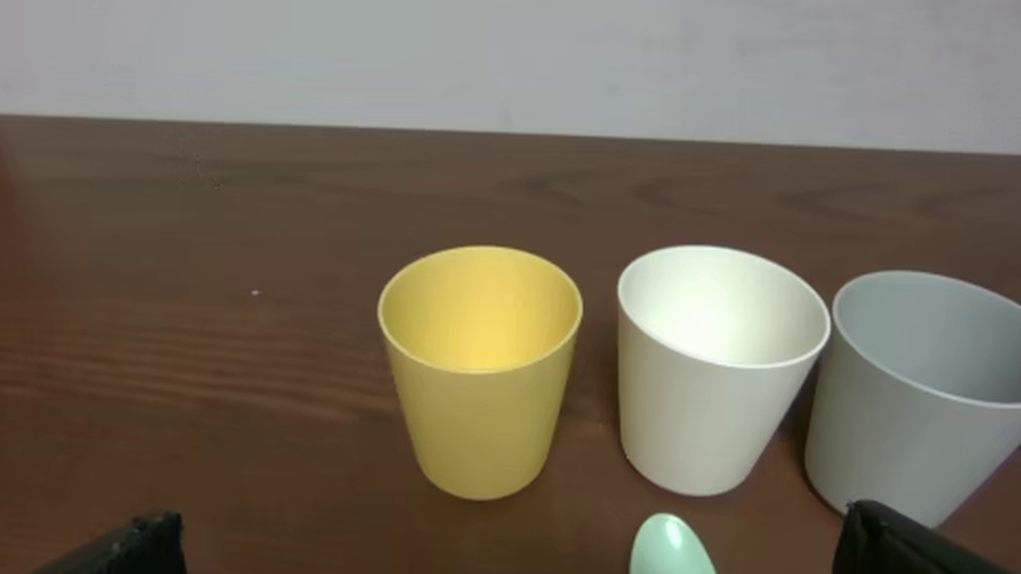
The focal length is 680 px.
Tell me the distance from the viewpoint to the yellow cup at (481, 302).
Approx. 29.3 centimetres.

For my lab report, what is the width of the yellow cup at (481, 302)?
Approx. 6.5 centimetres.

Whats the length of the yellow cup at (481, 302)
Approx. 10.1 centimetres.

